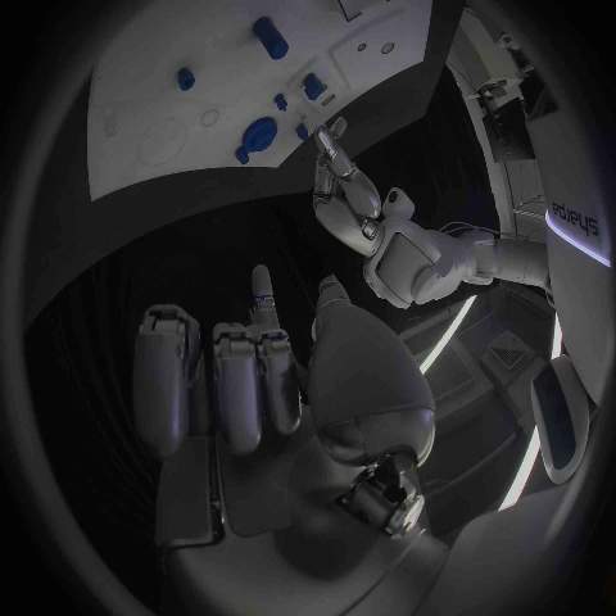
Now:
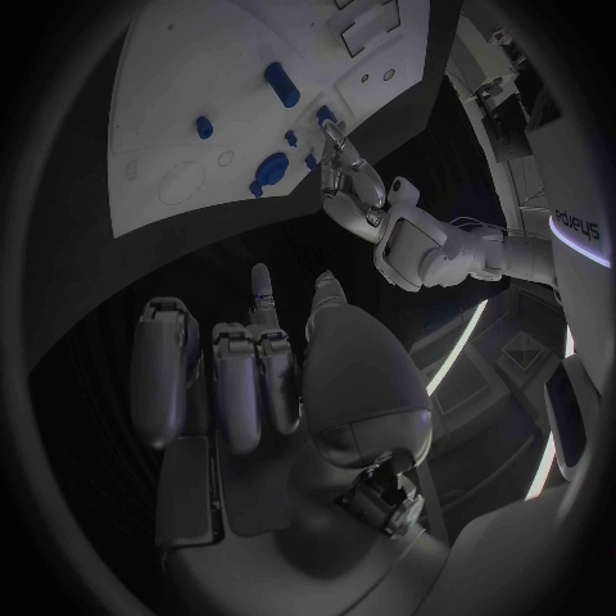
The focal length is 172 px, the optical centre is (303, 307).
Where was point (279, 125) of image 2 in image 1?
[268, 85]
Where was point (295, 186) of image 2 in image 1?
[285, 158]
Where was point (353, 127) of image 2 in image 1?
[348, 100]
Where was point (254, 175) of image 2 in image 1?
[241, 139]
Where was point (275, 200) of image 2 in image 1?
[262, 171]
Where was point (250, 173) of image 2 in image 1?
[236, 137]
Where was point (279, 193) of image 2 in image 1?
[267, 163]
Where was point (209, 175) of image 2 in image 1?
[192, 135]
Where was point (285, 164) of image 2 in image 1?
[274, 131]
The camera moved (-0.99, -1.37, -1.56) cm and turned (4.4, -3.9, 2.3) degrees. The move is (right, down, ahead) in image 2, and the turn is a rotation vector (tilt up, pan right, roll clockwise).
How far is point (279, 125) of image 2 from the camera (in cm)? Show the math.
Same point in image 1: (268, 85)
Lens distortion: too large to triangulate
Estimated depth ≈ 18.0 cm
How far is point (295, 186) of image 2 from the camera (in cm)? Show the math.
Same point in image 1: (285, 158)
Lens distortion: too large to triangulate
Estimated depth ≈ 40.6 cm
